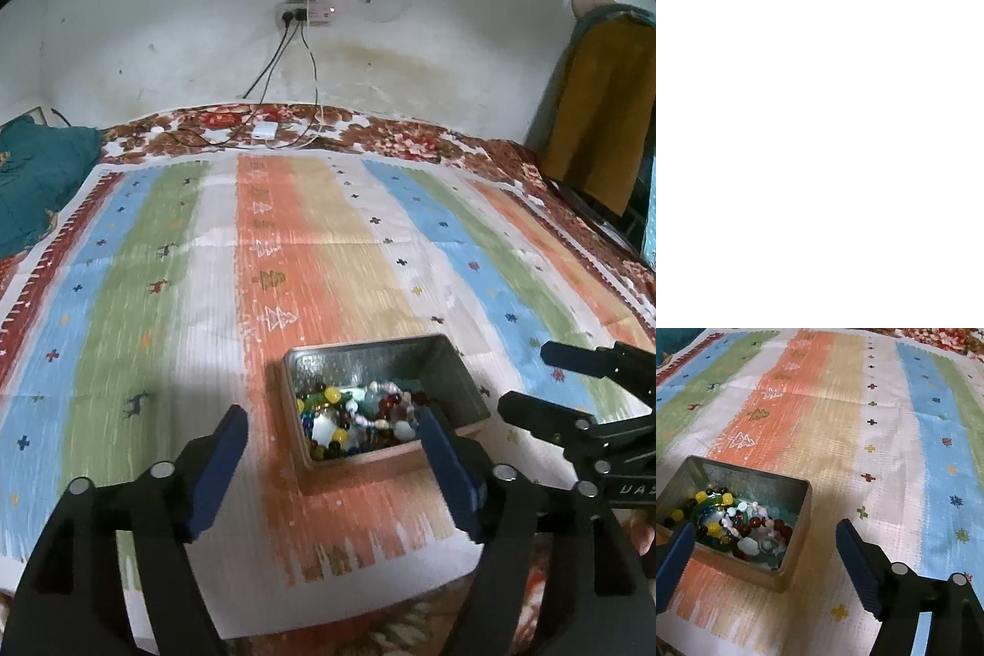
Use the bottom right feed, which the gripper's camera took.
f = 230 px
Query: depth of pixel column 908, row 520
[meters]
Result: 0.259 meters
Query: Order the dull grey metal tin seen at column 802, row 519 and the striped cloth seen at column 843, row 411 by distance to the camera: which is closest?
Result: the dull grey metal tin
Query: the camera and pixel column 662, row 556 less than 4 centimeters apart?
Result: no
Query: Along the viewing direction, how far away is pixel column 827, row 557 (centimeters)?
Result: 23.0 centimeters
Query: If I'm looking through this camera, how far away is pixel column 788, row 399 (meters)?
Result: 0.391 meters
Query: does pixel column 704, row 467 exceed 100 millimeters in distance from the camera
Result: yes
